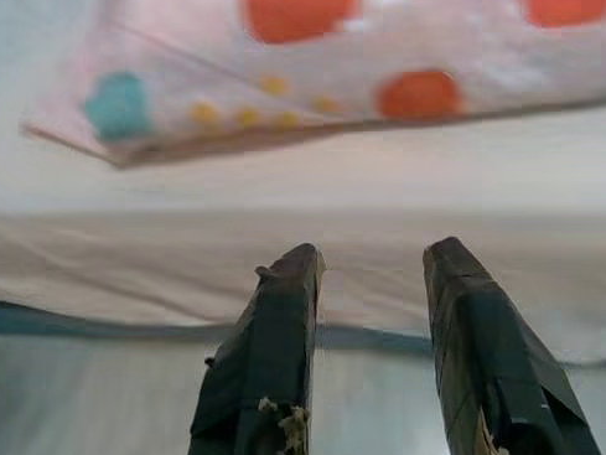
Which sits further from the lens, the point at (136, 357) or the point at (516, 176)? The more distant is the point at (136, 357).
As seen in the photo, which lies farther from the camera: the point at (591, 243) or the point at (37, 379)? The point at (37, 379), it's more distant.
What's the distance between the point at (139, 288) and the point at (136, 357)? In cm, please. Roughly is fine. Roughly 44 cm in a straight line.
